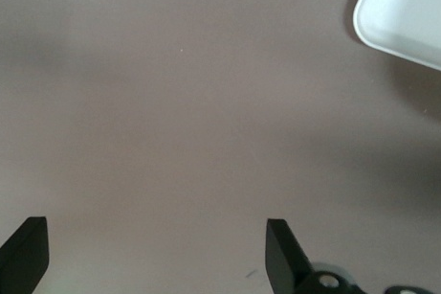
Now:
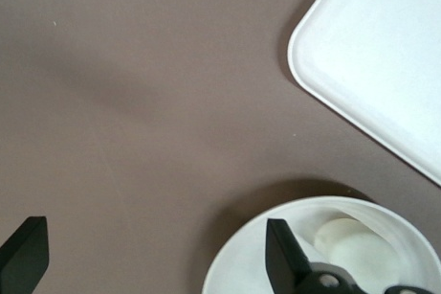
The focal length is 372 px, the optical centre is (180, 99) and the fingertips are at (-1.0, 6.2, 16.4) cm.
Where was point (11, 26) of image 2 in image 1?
[154, 61]
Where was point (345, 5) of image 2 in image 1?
out of view
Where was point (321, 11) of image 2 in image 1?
out of view
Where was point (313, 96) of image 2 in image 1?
[380, 49]
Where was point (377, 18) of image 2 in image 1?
out of view
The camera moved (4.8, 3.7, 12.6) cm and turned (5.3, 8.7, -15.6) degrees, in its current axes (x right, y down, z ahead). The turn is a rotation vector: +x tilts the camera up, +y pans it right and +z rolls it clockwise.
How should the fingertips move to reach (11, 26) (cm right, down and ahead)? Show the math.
Same point in image 1: (154, 61)
Lens distortion: small
With the camera's turn undone = (154, 61) rotated by (-5.3, -8.7, 15.6) degrees = (104, 81)
Parallax in x = 104 − 11 = 93 px
Pixels from centre = 104 − 180 = -76 px
Depth = (focal length × move right − pixels from centre × move ahead) / parallax = (372 × 4.8 − (-76) × 12.6) / 93 = (1785.6 − (-957.6)) / 93 = 2743.2 / 93 = 29.5 cm
Right of the camera = (x − centre x) × depth / focal length = (11 − 180) × 29.5 / 372 = -13.4 cm
Down from the camera = (y − centre y) × depth / focal length = (26 − 99) × 29.5 / 372 = -5.8 cm
Offset = (right, down, depth) − fingertips = (-13.4, -5.8, 29.5) − (-1.0, 6.2, 16.4) = (-12.4, -12.0, 13.1) cm
Between the fingers? no
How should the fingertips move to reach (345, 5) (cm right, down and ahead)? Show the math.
Same point in image 1: out of view, so can't triangulate
Depth by eye ≈ 27.3 cm
Right of the camera ≈ 12.3 cm
Down from the camera ≈ -7.0 cm
Offset = (right, down, depth) − fingertips = (12.3, -7.0, 27.3) − (-1.0, 6.2, 16.4) = (13.3, -13.2, 10.9) cm
Between the fingers? no
